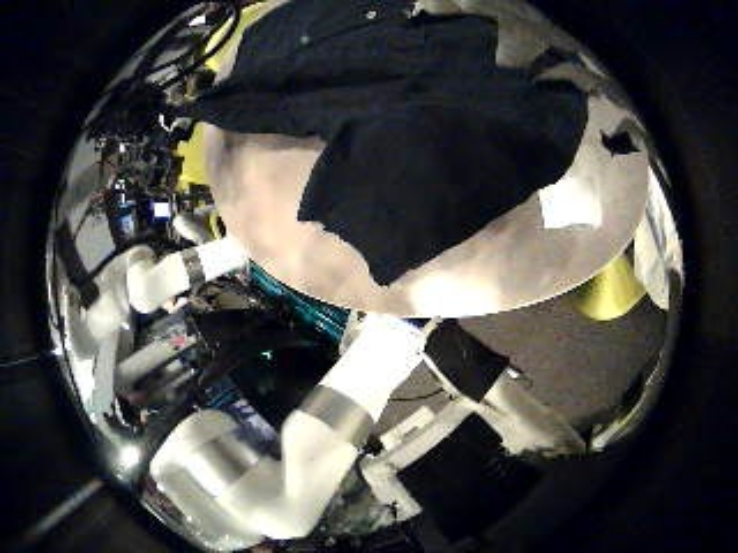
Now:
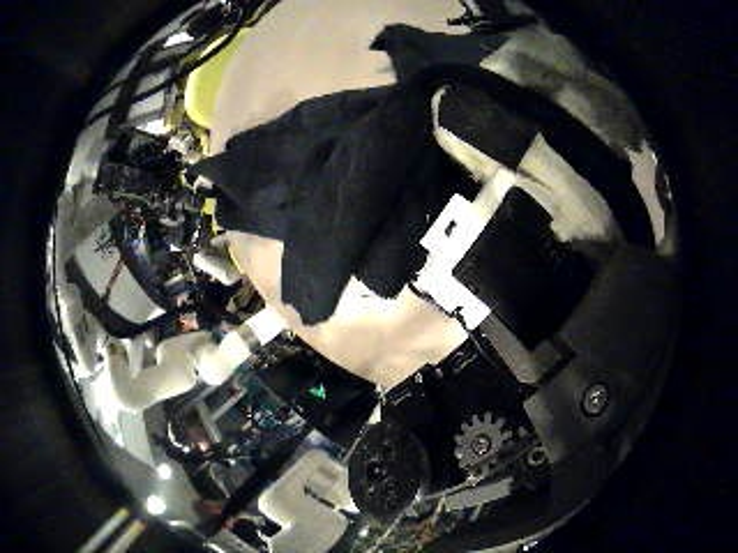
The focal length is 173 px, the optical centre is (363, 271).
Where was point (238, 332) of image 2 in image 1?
[181, 255]
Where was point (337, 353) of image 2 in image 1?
[283, 256]
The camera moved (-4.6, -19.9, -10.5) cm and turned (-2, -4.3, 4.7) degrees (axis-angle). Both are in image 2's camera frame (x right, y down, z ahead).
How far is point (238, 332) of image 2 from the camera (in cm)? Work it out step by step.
In image 1: (181, 255)
Lens distortion: too large to triangulate
Depth ≈ 42.7 cm
